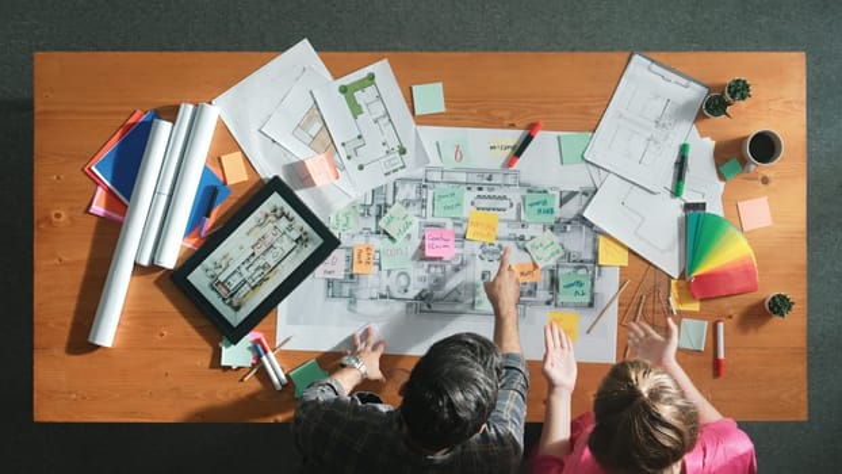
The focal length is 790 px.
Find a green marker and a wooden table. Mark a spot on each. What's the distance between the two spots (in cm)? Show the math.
Green marker: at (682, 168), depth ≈ 197.8 cm
Wooden table: at (477, 96), depth ≈ 196.8 cm
Offset across the image ≈ 54.7 cm
Depth offset = 197.8 − 196.8 = 1.0 cm
Distance = √(offset across the image² + depth offset²) = √(54.7² + 1.0²) = 54.7 cm
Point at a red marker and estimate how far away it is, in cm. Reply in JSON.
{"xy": [720, 348], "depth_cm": 195.8}
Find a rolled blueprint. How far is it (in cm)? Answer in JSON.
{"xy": [129, 239], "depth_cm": 191.8}
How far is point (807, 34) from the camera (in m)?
2.649
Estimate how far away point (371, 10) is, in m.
2.612
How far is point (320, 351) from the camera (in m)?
1.957
